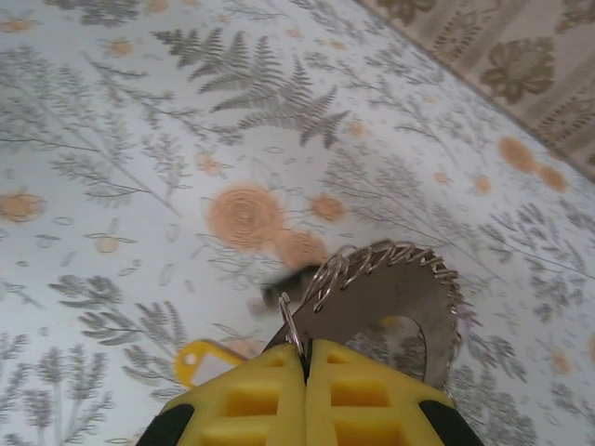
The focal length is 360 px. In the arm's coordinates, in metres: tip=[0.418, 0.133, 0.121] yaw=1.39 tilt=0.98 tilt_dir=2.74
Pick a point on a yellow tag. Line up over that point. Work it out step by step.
Yellow tag: pixel (200, 363)
Where the gripper would land: (238, 392)
Gap right in the image ≈ -0.020 m
Gap up in the image ≈ 0.013 m
Image right, in the arm's axes = (cos(yaw), sin(yaw)) = (cos(1.39), sin(1.39)) = (0.180, 0.984)
Image up, in the arm's axes = (-sin(yaw), cos(yaw)) = (-0.984, 0.180)
Move = gap right × image right + gap up × image up = -0.020 × (0.180, 0.984) + 0.013 × (-0.984, 0.180) = (-0.016, -0.017) m
Target = tip + move = (0.418, 0.133) + (-0.016, -0.017) = (0.402, 0.116) m
Distance to move = √((-0.016)² + (-0.017)²) = 0.023 m
Lined up to begin with (within 0.02 m)? 0.023 ≥ 0.02, so no
